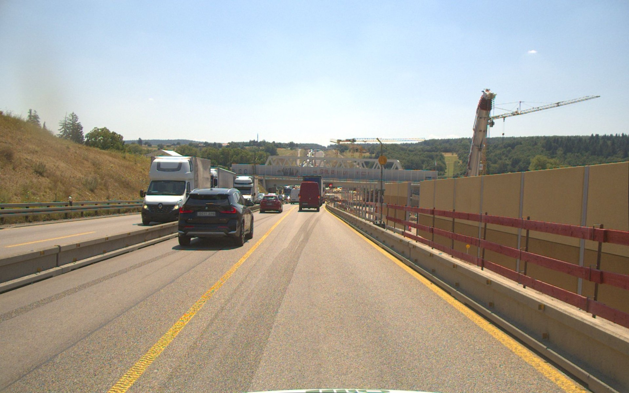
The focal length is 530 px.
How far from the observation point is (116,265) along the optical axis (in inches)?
433

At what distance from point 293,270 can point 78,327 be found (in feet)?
16.7

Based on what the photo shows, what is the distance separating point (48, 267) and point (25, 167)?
109 feet

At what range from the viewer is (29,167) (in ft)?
126

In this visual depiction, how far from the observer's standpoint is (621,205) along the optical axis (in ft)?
48.4

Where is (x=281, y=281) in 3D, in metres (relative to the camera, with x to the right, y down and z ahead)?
(-0.67, 1.48, 9.34)

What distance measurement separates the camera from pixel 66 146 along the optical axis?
52.6 meters

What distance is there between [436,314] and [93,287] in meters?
5.47

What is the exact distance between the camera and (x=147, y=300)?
7517 millimetres

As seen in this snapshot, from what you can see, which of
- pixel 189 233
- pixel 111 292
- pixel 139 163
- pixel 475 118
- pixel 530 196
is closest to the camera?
pixel 111 292

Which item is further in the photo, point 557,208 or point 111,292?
point 557,208

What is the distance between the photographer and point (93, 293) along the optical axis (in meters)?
7.97

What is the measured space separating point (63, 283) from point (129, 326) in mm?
3302

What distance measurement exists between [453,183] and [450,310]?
84.6 feet

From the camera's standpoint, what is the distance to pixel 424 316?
6707 mm

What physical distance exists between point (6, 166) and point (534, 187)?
32682mm

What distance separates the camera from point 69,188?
127 feet

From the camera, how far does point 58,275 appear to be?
941cm

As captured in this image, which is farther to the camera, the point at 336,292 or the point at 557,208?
the point at 557,208

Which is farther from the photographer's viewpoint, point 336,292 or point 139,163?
point 139,163

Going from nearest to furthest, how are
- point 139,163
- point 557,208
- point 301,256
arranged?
point 301,256 < point 557,208 < point 139,163

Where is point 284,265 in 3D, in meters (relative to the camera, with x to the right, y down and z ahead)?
(-0.75, 1.46, 11.24)

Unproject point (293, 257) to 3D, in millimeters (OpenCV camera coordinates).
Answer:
(-634, 1474, 12771)
